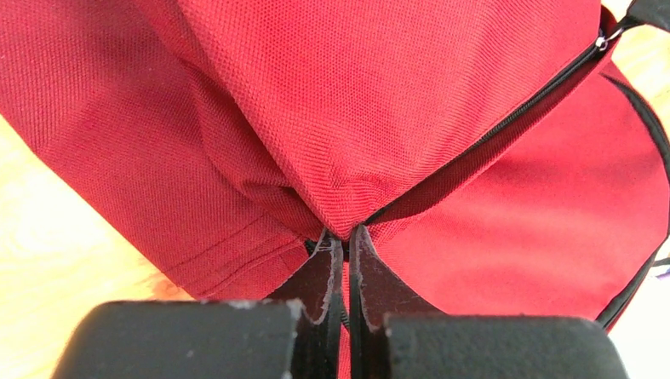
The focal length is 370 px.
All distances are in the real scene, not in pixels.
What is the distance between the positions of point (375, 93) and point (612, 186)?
22.1cm

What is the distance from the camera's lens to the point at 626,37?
0.374m

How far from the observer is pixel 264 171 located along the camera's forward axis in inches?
5.45

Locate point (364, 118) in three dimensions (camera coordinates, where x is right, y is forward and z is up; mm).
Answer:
(10, 126, 24)

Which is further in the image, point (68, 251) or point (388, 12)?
point (68, 251)

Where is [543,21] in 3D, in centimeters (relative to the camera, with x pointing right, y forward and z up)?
(9.0, 15.3, 7.2)

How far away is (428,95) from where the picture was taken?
0.135m

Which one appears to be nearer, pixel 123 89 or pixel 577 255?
pixel 123 89

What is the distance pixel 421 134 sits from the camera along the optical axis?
0.138 m

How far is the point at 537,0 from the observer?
14.8 centimetres

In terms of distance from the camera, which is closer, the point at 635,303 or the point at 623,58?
the point at 623,58

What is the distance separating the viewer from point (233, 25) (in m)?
0.094

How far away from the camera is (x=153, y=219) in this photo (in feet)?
0.604

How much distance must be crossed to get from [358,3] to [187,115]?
0.102 meters

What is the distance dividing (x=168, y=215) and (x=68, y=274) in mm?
54

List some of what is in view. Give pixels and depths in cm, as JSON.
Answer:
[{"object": "zipper", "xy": [493, 133], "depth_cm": 15.9}]

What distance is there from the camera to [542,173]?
9.30 inches

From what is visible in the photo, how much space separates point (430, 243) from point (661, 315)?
45.6cm
